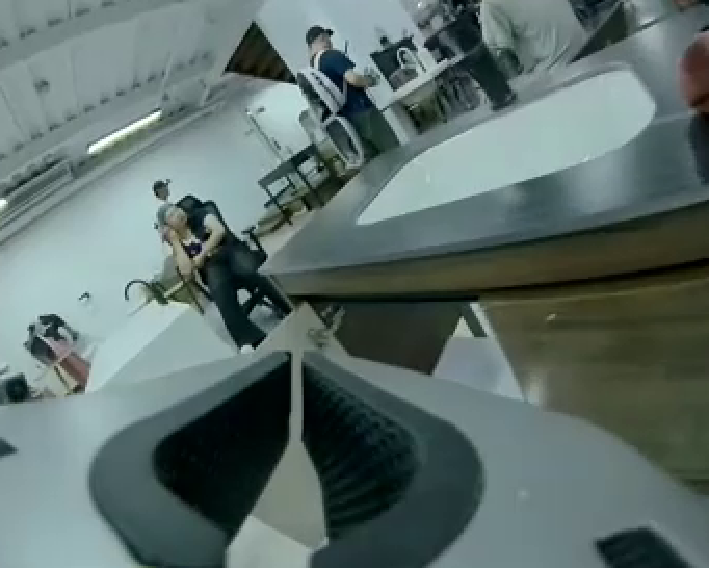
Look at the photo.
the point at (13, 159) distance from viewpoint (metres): 2.012
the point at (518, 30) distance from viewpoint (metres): 1.129
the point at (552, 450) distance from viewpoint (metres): 0.062
